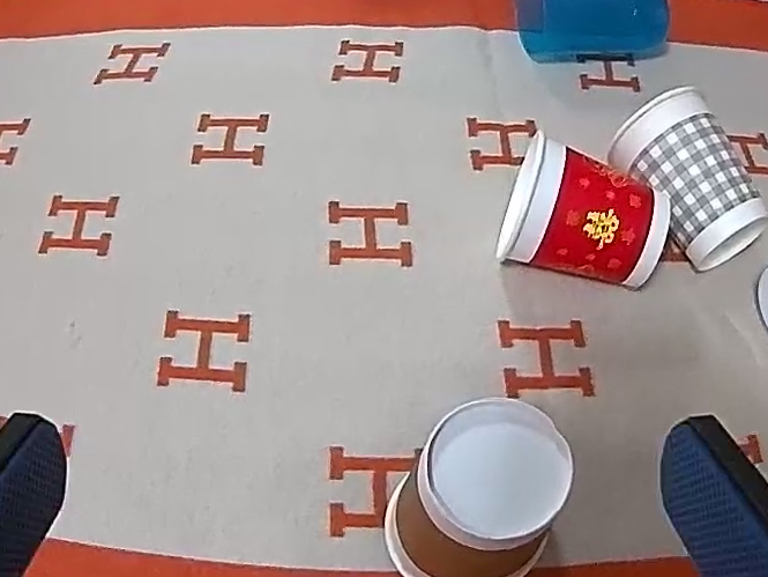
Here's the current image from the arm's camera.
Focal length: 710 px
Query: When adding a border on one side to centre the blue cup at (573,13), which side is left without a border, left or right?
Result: left
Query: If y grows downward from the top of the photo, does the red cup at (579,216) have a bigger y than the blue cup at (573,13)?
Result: yes
